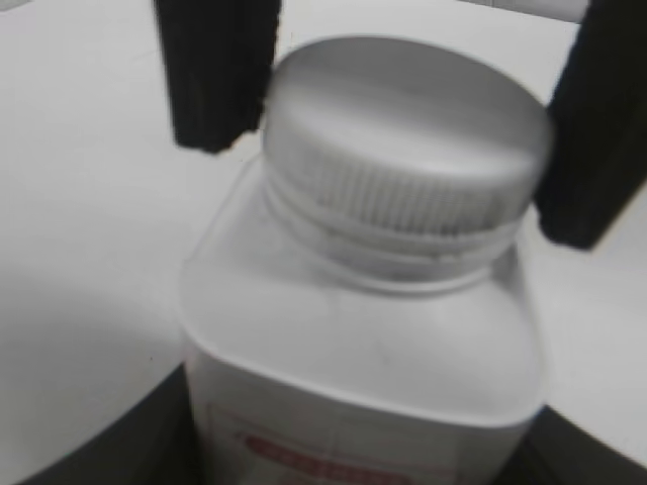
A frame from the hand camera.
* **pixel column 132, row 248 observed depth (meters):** 0.173
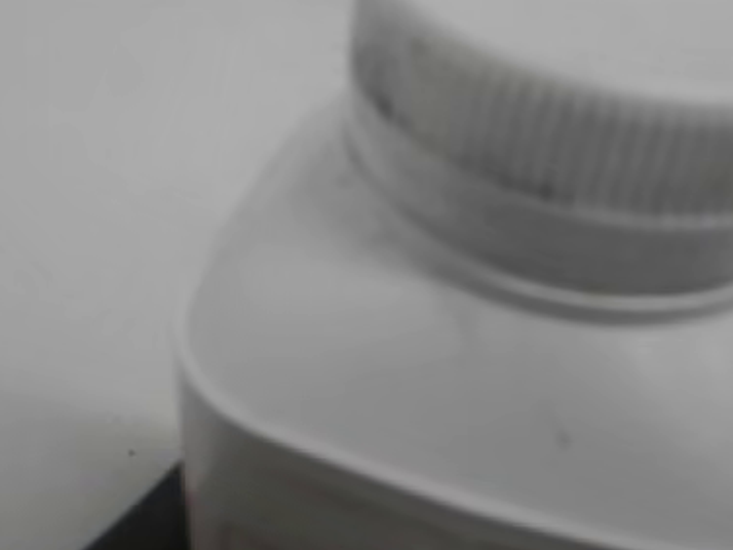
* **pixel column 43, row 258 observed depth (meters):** 0.172
